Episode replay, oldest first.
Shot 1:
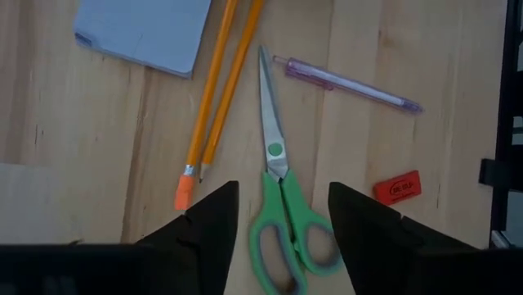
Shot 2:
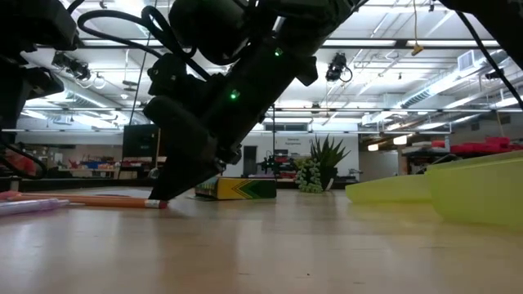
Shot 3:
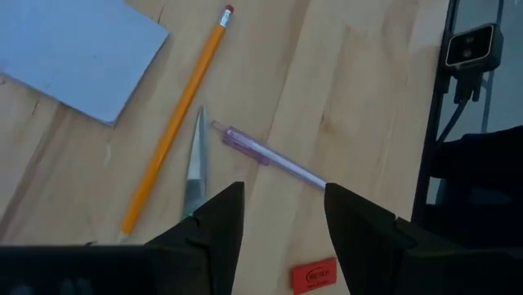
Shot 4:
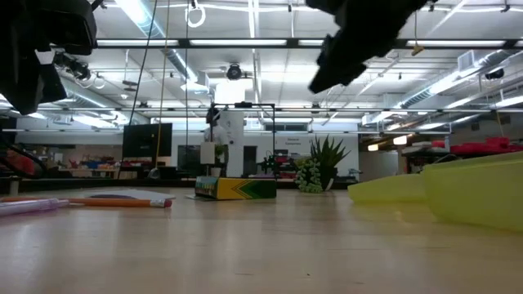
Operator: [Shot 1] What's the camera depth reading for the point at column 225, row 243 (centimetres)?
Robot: 8.2
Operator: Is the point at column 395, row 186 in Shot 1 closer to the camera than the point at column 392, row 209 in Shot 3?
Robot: Yes
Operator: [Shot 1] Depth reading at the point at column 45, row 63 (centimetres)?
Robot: 17.1
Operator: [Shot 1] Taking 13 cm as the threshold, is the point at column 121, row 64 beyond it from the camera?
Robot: Yes
